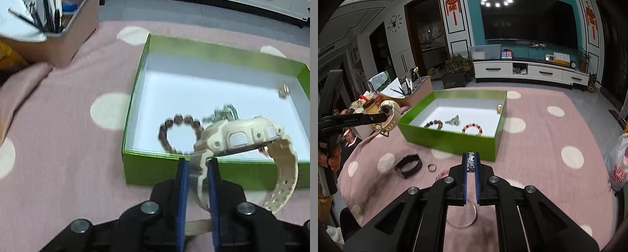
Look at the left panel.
Operator: Which of pixel 178,226 and the cream watch at 243,136 is the camera farther from? Use a full sentence.
Robot: Measured from the camera, the farther of pixel 178,226 and the cream watch at 243,136 is the cream watch at 243,136.
Operator: Which of pixel 110,94 and pixel 17,169 is the camera farther from? Use a full sentence.
Robot: Measured from the camera, the farther of pixel 110,94 and pixel 17,169 is pixel 110,94.
Operator: Which of pixel 222,210 and pixel 306,214 is the camera farther from? Use a full sentence.
Robot: Measured from the camera, the farther of pixel 222,210 and pixel 306,214 is pixel 306,214.
Operator: Which of pixel 41,88 and pixel 61,138 is the camera farther from? Use a full sentence.
Robot: Measured from the camera, the farther of pixel 41,88 and pixel 61,138 is pixel 41,88.
